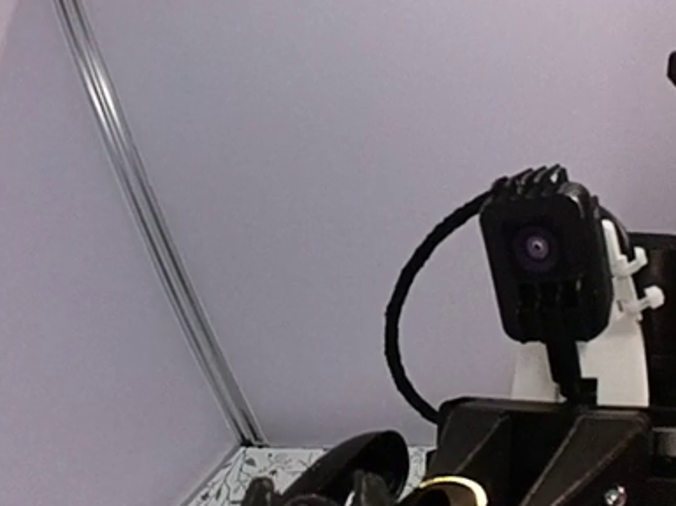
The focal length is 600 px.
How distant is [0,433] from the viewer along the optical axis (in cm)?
63.4

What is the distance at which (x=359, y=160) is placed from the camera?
0.729m

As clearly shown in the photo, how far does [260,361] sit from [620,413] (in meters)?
0.796

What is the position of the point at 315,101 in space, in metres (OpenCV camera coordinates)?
(-0.028, -0.187, 0.722)

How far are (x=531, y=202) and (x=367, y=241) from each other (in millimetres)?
596

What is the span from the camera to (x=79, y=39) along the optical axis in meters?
0.825

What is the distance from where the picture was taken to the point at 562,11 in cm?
56.3

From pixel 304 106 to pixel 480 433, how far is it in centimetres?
60.8

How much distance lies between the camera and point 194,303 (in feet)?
3.068

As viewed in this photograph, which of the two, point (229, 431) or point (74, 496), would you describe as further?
point (229, 431)

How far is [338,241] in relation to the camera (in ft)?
2.577

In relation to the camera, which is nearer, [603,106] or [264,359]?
[603,106]

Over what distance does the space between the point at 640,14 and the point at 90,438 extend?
2.762ft

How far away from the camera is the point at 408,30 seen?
0.641m

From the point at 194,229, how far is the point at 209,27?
0.303 metres

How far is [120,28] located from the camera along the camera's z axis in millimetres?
807

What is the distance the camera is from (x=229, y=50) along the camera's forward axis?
74.5cm

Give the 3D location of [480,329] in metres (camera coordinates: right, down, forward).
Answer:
(0.180, 0.098, 0.743)

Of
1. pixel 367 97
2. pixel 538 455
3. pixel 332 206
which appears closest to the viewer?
pixel 538 455

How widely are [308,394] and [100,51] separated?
621 millimetres

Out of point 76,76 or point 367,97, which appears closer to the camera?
point 367,97

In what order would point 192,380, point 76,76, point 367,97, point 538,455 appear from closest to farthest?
1. point 538,455
2. point 367,97
3. point 76,76
4. point 192,380

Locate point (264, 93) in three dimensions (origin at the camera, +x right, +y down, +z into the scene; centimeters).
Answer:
(-9.5, -20.4, 74.8)
